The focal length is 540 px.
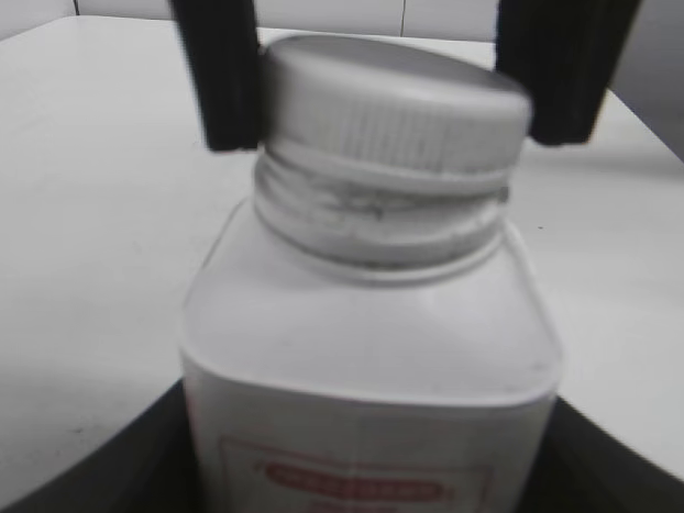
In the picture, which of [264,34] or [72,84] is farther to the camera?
[264,34]

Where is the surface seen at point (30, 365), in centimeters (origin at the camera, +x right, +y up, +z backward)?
(-11.2, -3.9, -19.8)

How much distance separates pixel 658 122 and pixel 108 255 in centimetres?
67.5

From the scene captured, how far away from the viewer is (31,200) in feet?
0.972

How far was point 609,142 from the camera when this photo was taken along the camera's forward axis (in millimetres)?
398

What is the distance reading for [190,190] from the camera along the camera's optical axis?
1.030 ft

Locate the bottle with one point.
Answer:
(366, 334)

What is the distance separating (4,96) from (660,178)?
19.11 inches

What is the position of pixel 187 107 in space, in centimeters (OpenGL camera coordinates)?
(-12.2, 11.8, -42.5)

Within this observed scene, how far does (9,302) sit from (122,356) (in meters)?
0.063

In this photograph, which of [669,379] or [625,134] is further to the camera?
[625,134]

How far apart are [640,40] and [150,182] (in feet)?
1.949

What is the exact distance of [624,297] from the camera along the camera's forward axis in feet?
0.809

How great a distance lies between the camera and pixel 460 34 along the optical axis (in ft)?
2.142

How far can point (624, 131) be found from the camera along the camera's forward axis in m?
0.417

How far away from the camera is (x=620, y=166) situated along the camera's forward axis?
0.364m

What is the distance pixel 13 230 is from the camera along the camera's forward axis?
10.70 inches

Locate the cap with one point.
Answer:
[394,103]

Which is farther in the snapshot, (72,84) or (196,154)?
(72,84)
